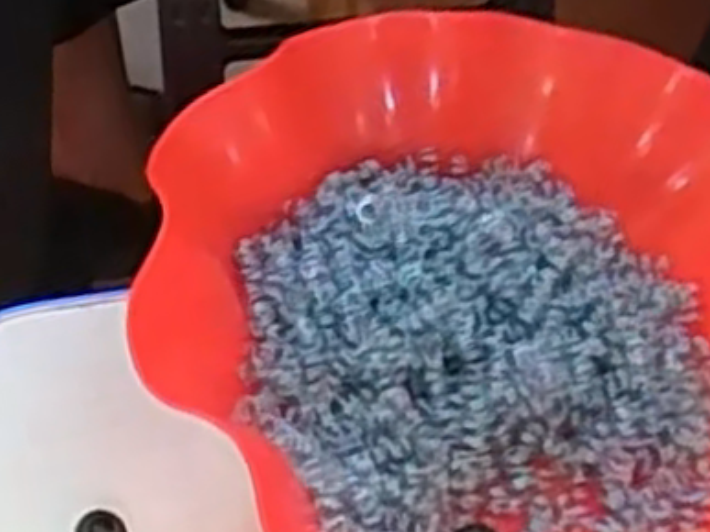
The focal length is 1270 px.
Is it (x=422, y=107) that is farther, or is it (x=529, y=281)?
(x=422, y=107)

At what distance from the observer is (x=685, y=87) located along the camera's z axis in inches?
18.00

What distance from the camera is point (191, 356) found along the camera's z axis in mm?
382

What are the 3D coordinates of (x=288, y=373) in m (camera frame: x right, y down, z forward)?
(-0.021, 0.034, 0.405)

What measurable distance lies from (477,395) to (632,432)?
4.8 centimetres

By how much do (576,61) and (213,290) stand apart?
16.2cm

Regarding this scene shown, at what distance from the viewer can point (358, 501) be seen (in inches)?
14.66

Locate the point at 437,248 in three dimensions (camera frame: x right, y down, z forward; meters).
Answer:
(0.026, -0.006, 0.428)

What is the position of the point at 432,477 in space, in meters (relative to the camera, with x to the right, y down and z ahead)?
(0.022, 0.063, 0.400)

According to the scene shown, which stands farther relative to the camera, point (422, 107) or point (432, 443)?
point (422, 107)

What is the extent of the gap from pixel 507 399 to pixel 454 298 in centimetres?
3.5

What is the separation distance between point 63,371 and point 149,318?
0.06 metres

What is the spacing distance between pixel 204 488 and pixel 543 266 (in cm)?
13.5

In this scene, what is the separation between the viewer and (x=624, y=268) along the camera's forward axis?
453 mm

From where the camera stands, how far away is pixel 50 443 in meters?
0.40

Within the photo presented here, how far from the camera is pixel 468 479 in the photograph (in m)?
0.40

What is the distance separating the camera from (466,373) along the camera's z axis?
41.7cm

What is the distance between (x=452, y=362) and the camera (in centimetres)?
41.7

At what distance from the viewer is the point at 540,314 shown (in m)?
0.43

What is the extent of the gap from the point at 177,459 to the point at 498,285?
0.388 feet
